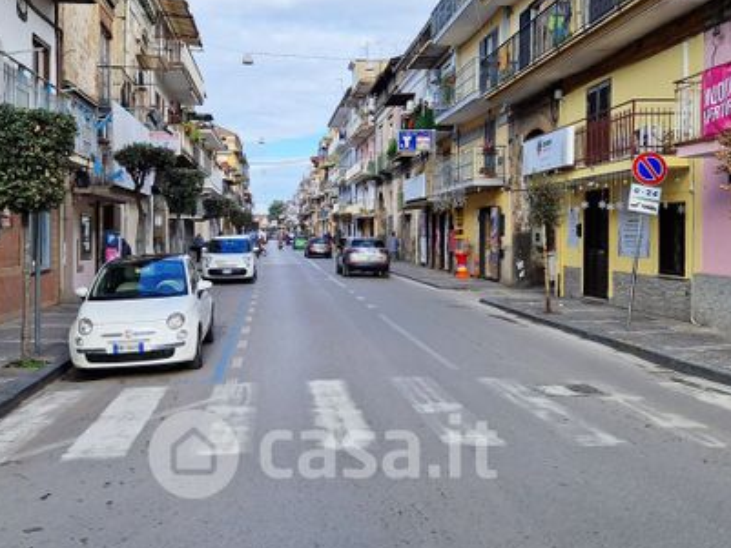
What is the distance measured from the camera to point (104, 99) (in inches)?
884

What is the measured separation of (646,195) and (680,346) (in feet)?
9.80

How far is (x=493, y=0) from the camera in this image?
2551 cm

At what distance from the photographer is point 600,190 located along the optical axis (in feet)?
65.5

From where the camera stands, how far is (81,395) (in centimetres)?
874

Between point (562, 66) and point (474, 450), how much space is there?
16554mm

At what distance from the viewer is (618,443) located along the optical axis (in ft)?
21.4

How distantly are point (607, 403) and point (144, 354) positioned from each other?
5.46m

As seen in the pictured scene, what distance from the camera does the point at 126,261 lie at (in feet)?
37.7

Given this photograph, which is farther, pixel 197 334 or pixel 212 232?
pixel 212 232

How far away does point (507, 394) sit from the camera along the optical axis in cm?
851

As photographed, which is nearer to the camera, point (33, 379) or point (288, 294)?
point (33, 379)

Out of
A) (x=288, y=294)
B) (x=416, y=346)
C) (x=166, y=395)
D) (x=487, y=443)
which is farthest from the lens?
(x=288, y=294)

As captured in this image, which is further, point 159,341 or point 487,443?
point 159,341

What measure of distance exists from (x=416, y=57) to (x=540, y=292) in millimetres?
18489

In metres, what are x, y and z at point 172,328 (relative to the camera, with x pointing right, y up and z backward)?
(-2.46, -0.70, -9.77)

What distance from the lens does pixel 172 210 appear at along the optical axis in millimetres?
30267

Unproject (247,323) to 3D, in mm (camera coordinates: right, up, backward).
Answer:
(-2358, -976, -15334)

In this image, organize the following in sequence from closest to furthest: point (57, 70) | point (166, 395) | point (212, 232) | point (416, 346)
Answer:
point (166, 395), point (416, 346), point (57, 70), point (212, 232)

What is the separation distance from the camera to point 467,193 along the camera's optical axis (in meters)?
31.8

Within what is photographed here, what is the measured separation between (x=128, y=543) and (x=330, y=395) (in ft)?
13.5

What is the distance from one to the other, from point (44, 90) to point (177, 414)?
31.3 ft

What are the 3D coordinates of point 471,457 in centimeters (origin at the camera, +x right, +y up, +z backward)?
(79, -139, -594)
